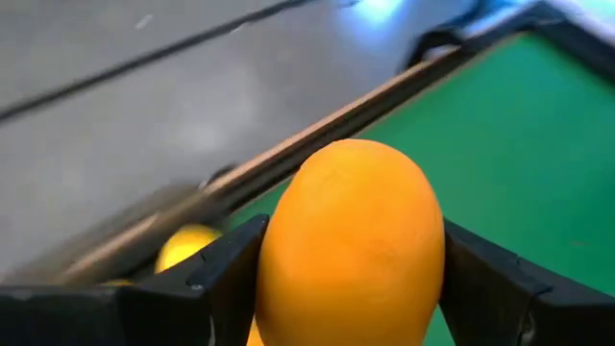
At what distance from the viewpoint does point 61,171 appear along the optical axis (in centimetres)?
114.8

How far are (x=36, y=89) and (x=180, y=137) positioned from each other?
2.207 ft

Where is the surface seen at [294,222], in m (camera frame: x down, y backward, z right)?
(0.012, -0.082, -0.004)

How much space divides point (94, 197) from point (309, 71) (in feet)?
3.478

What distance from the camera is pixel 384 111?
366 millimetres

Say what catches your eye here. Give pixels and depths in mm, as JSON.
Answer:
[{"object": "orange", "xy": [351, 240], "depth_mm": 77}]

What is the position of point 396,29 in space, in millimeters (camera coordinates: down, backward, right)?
(-843, -1772, 493)

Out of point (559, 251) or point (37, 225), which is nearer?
point (559, 251)

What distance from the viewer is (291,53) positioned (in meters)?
1.582

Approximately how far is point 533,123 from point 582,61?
0.155 m

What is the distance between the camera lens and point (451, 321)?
0.087 metres

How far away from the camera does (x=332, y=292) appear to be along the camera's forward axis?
73 mm

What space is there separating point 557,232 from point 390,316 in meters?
0.337

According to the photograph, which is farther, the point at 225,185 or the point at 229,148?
the point at 229,148

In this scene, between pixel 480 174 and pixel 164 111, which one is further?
pixel 164 111

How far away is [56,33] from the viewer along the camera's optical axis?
4.826 ft

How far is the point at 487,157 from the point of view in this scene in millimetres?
356

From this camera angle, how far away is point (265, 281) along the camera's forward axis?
0.082m
